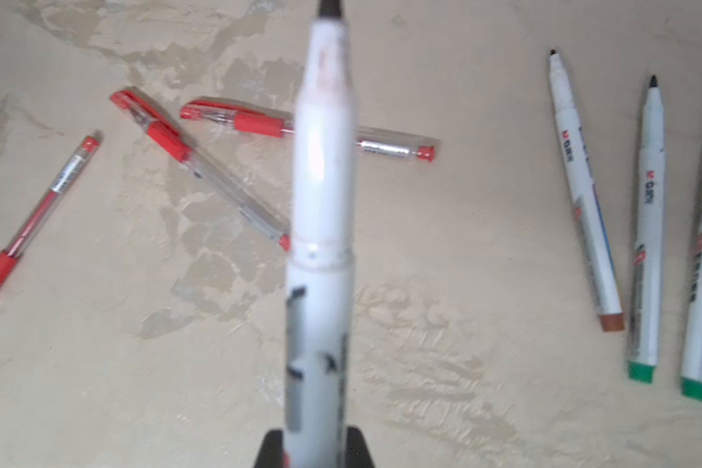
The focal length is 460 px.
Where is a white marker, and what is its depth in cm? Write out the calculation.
Position in the image: (586, 206)
Edge pixels: (550, 53), (614, 331)
Size in the image = √((614 - 550)² + (331 - 53)²) = 285 px
Actual size ≈ 13.2 cm
Depth = focal length · actual size / size in the image = 460 · 13.2 / 285 = 21.3 cm
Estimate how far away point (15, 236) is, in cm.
29.0
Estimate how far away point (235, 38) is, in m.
0.289
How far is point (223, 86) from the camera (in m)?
0.284
